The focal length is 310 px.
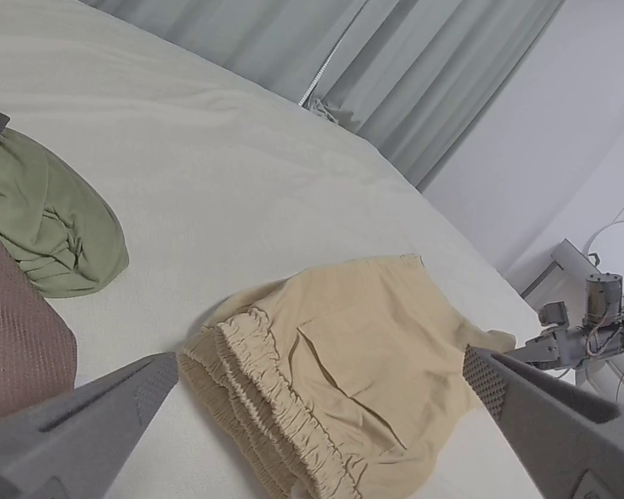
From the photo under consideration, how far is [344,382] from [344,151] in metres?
0.943

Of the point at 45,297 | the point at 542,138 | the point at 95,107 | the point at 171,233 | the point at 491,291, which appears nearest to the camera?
the point at 45,297

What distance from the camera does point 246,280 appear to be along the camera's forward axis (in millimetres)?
295

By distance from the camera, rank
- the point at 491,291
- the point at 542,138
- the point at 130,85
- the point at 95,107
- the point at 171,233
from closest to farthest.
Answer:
the point at 171,233 < the point at 95,107 < the point at 130,85 < the point at 491,291 < the point at 542,138

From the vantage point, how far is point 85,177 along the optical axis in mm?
244

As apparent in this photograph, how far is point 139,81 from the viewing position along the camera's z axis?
0.458 metres

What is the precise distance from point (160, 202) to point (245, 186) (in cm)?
15.2

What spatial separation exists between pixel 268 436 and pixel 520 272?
259.6 cm

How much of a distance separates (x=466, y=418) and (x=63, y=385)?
395 mm

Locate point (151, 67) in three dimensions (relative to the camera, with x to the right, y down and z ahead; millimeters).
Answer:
(-354, -386, 551)

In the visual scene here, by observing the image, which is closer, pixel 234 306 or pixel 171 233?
pixel 234 306

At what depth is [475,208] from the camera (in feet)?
6.729

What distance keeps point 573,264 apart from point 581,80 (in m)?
1.294

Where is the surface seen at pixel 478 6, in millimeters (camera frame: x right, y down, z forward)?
(924, -1295, 1227)

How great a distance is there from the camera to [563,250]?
6.149ft

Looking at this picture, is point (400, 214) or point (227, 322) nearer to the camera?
point (227, 322)

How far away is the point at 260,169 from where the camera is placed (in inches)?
19.54

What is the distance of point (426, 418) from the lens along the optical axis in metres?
0.244

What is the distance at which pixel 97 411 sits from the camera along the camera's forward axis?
0.057 m

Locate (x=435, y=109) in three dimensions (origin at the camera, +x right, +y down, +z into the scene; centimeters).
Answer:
(78.1, -86.0, 172.1)

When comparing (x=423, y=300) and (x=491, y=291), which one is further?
(x=491, y=291)

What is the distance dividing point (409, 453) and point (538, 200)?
2226 millimetres

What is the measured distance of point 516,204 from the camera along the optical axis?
1889mm
